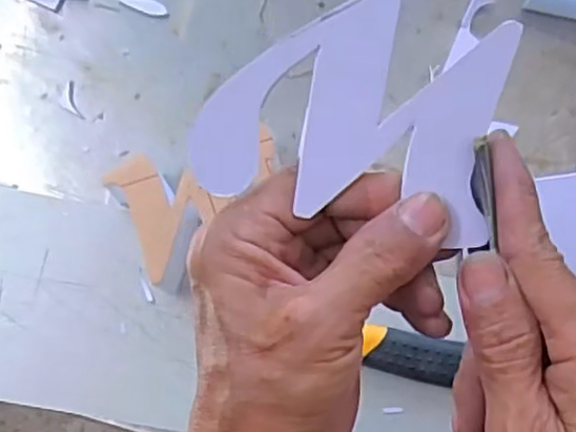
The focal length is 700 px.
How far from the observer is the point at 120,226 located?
498mm

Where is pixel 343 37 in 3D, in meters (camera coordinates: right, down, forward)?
(0.020, -0.062, 0.246)

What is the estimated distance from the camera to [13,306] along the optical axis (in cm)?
49.6

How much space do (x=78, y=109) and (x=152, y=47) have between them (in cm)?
6.8

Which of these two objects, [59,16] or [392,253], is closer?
[392,253]

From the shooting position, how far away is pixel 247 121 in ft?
0.829

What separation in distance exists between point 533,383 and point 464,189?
0.072m

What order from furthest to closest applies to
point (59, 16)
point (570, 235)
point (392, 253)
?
point (59, 16), point (570, 235), point (392, 253)

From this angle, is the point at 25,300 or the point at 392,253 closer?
the point at 392,253

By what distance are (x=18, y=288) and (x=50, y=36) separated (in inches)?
6.97

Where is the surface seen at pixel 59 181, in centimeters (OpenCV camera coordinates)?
(-15.3, -2.2, 50.7)

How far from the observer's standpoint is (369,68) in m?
0.247

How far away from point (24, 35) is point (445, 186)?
38.3 cm

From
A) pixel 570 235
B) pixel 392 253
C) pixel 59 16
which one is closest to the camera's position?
pixel 392 253

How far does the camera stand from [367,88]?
9.79 inches

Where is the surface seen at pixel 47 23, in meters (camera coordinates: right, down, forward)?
(-0.164, -0.133, 0.528)

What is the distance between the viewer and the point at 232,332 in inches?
9.15

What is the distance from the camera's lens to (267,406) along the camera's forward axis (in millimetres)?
224

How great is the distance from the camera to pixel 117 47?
52.4 centimetres

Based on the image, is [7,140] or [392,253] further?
[7,140]

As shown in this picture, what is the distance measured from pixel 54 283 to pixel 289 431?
31.2 cm

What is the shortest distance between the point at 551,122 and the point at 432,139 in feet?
0.966

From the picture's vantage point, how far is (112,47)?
1.719ft
